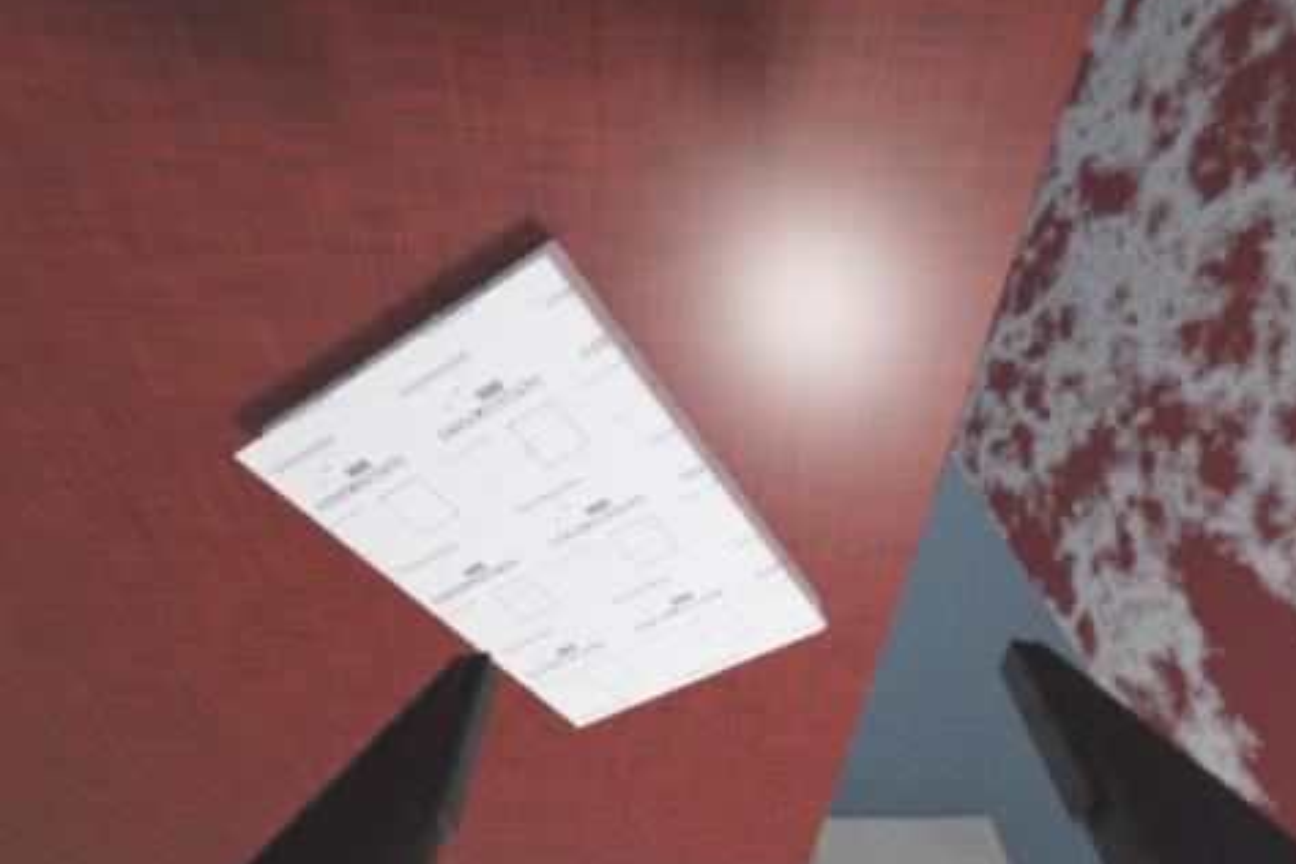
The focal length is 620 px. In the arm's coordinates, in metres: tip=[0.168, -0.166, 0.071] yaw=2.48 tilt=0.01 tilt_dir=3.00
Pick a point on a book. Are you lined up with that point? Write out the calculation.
Book: at (542, 496)
Going straight down, the gripper lands at: (710, 323)
Offset right in the picture ≈ -0.065 m
Offset up in the picture ≈ -0.063 m
Picture right, in the arm's axes = (cos(yaw), sin(yaw)) = (cos(2.48), sin(2.48)) = (-0.789, 0.614)
Picture up, in the arm's axes = (-sin(yaw), cos(yaw)) = (-0.614, -0.789)
Move = offset right × picture right + offset up × picture up = -0.065 × (-0.789, 0.614) + (-0.063) × (-0.614, -0.789) = (0.090, 0.010) m
Target = tip + move = (0.168, -0.166) + (0.090, 0.010) = (0.258, -0.156) m
Distance to move = √(0.090² + 0.010²) = 0.091 m
Lined up (within 0.02 m)? 0.091 ≥ 0.02, so no
